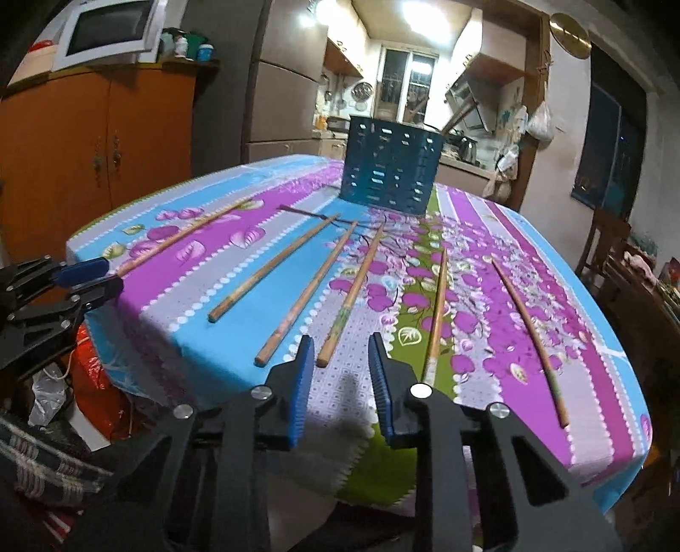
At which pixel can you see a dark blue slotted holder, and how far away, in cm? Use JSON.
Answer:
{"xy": [389, 166], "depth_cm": 35.9}

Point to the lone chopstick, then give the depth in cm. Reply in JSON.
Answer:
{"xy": [182, 233], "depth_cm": 25.2}

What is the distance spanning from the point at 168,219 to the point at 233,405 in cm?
31.2

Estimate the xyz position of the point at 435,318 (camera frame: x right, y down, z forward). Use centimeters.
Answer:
(7.1, 2.8, 18.7)

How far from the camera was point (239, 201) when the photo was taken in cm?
35.1

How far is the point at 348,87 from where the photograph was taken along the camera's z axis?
2.841 meters

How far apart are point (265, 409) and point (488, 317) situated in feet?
0.668

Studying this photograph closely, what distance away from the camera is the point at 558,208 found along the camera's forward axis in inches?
47.18

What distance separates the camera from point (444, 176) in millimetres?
1588

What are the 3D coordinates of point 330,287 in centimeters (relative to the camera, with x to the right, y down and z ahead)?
(-0.9, 0.5, 21.0)

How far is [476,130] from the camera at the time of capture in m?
2.067

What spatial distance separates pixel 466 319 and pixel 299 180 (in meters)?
0.421

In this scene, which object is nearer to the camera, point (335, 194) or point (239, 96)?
point (335, 194)

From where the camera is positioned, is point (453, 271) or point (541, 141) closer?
point (453, 271)

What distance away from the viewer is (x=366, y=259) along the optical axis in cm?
25.0

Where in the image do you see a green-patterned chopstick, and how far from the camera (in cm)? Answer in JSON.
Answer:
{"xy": [351, 297], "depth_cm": 19.6}

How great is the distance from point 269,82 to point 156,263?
99.0cm

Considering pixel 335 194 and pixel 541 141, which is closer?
pixel 335 194

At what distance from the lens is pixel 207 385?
13.6cm

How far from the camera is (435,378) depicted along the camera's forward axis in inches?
5.70
